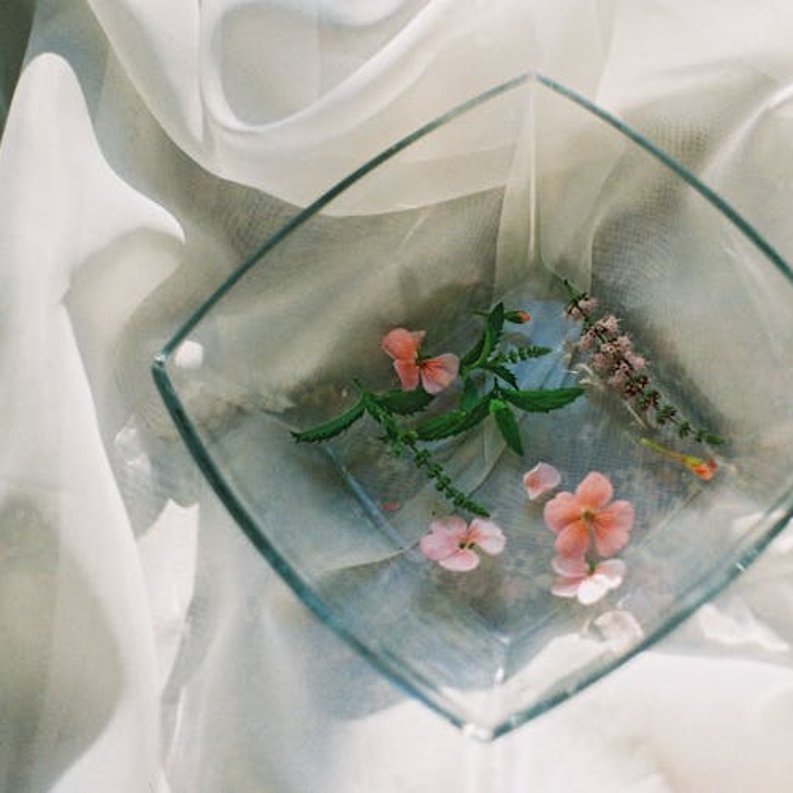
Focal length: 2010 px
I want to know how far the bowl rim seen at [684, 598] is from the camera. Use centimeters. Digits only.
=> 64.1
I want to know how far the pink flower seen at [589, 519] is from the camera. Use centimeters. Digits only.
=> 69.0
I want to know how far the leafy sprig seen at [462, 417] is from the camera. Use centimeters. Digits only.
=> 70.0
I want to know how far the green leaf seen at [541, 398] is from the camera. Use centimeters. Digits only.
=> 70.4
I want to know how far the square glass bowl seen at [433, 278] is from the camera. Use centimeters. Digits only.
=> 71.8
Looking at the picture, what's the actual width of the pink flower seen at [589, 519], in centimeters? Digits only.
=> 2.9
